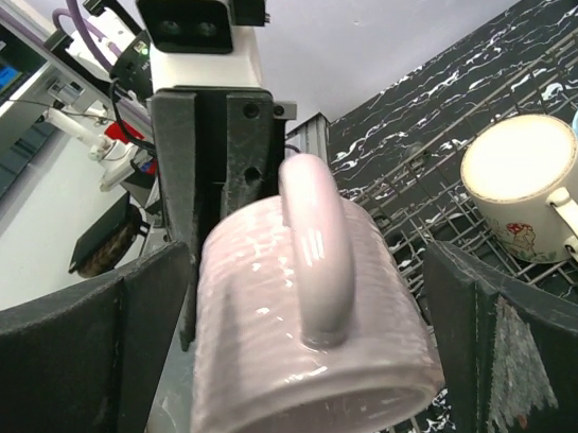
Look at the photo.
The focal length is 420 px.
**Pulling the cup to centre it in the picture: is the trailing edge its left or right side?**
right

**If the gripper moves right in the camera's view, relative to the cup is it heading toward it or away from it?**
toward it

